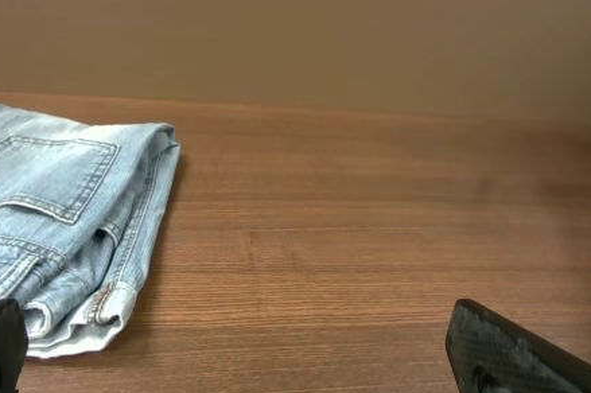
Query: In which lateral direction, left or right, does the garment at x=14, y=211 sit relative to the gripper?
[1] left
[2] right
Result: 1
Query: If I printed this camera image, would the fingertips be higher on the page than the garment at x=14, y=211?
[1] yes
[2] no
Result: 2
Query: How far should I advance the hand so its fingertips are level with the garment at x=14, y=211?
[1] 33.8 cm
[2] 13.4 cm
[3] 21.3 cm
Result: 3
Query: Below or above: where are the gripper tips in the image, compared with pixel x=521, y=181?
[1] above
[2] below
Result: 2
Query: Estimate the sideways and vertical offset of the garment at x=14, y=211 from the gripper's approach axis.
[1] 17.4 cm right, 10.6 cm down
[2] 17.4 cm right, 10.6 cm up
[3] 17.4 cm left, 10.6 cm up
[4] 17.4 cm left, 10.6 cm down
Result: 4
